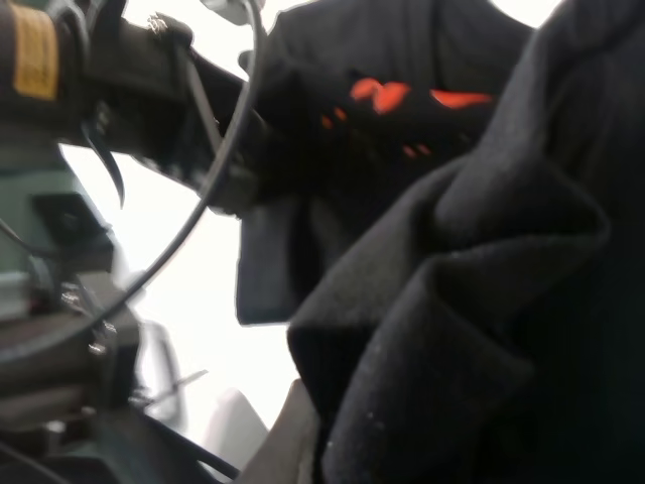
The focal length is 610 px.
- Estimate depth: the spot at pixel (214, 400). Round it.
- 49 cm.
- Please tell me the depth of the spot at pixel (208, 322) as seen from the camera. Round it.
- 47 cm.
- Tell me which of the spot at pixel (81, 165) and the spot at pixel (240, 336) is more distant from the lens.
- The spot at pixel (81, 165).
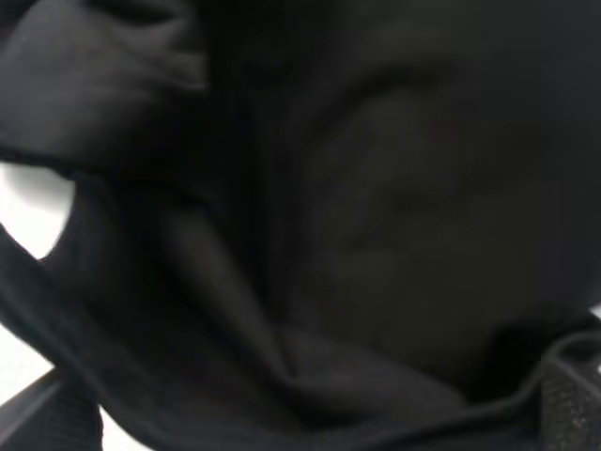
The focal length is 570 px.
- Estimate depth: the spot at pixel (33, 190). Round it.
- 22 cm.
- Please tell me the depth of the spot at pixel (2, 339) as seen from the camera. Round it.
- 22 cm.
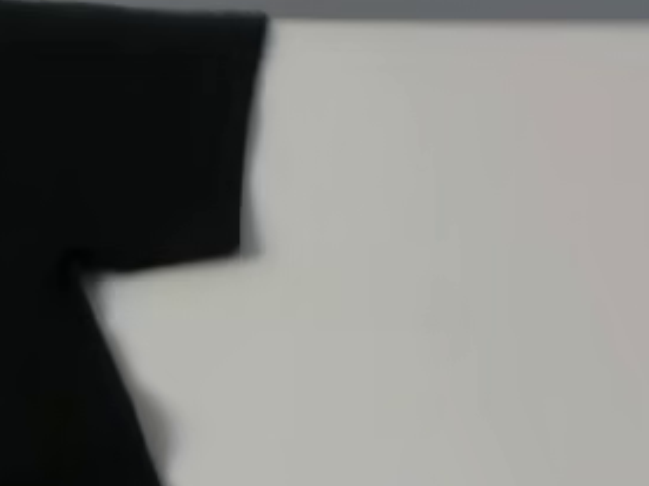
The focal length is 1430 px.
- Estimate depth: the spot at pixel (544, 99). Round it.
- 55 cm.
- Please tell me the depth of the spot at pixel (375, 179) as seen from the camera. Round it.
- 53 cm.
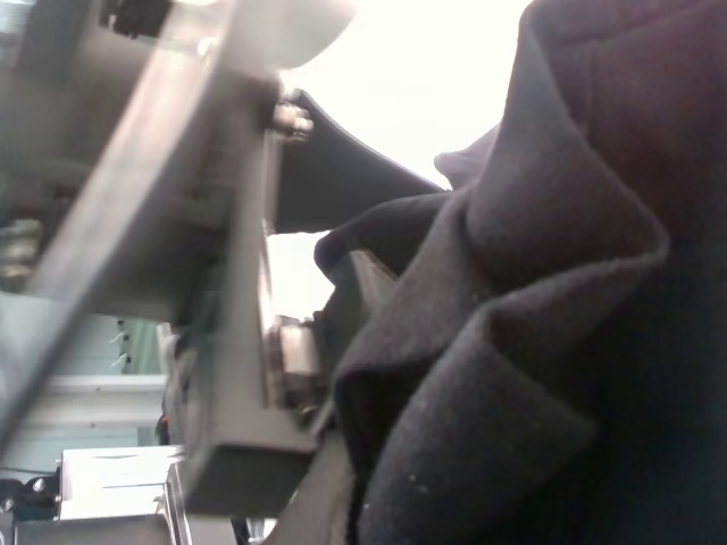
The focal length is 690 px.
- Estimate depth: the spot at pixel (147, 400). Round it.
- 123 cm.
